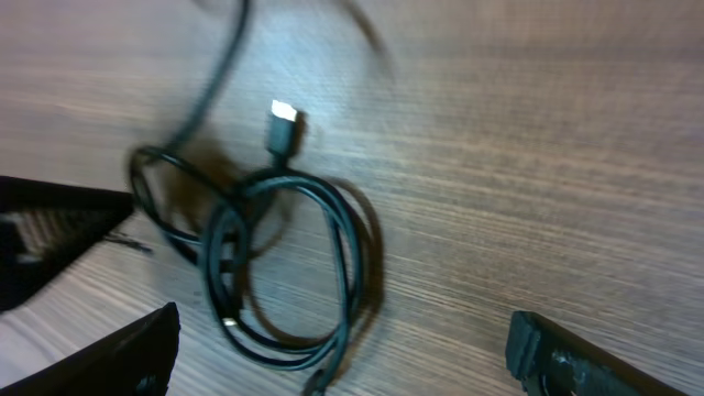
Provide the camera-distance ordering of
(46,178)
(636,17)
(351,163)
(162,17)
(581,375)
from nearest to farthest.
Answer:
(581,375) < (636,17) < (351,163) < (162,17) < (46,178)

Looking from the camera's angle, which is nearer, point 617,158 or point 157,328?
point 157,328

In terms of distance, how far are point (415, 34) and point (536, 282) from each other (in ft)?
0.410

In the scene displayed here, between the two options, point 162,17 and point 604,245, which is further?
point 162,17

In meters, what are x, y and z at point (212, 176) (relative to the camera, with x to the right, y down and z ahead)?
(-0.087, -0.013, 0.229)

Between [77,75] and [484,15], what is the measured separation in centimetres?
30.5

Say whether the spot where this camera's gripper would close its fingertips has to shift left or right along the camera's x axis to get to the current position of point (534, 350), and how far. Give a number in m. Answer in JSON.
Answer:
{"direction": "right", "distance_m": 0.045}

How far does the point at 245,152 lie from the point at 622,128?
186 millimetres

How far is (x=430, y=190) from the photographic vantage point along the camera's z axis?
17.0cm

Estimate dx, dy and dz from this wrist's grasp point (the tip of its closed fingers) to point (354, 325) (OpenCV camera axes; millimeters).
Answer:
(3, 35, 99)

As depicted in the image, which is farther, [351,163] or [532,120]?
[351,163]

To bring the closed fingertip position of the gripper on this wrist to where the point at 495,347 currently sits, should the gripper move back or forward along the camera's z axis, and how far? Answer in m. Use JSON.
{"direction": "forward", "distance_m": 0.069}

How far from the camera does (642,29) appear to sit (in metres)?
0.132

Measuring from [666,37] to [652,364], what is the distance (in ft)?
0.409

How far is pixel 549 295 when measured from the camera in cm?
15.2

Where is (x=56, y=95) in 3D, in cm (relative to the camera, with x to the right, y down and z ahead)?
(-24.6, -8.6, 29.7)

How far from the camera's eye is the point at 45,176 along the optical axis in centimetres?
31.4

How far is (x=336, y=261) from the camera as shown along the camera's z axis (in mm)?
192

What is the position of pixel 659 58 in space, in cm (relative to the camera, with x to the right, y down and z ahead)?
(11.5, -5.1, 13.1)

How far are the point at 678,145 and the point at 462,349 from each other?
0.121m

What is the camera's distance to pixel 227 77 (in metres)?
0.218

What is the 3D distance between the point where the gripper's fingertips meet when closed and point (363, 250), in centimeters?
9.4

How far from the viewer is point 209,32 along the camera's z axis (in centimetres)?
22.1

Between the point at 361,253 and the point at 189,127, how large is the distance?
14.3cm

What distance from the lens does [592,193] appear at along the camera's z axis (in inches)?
5.63

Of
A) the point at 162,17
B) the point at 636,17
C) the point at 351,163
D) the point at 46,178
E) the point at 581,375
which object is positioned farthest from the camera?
the point at 46,178

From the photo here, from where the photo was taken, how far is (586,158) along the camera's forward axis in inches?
5.62
